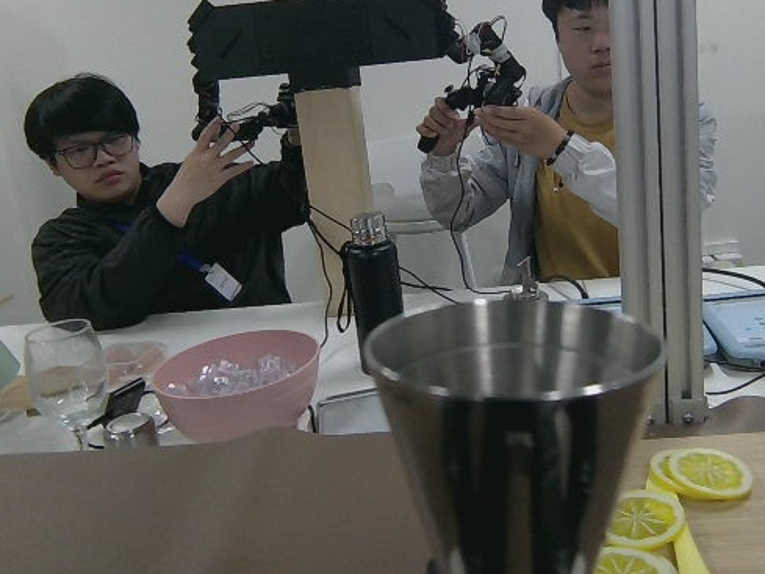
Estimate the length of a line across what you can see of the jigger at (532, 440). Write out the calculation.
Physical size ≈ 5.8 cm
Opposite edges: (396, 440), (632, 440)
Apparent size = 632 - 396 = 236 px
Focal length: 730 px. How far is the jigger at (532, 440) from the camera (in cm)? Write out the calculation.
Depth = focal length · physical size / apparent size = 730 · 5.8 / 236 = 17.9 cm
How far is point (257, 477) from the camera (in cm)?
60.6
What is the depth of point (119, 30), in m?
2.453
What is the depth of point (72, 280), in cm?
130.2
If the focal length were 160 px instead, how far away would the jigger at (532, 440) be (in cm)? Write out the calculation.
Depth = focal length · physical size / apparent size = 160 · 5.8 / 236 = 3.9 cm
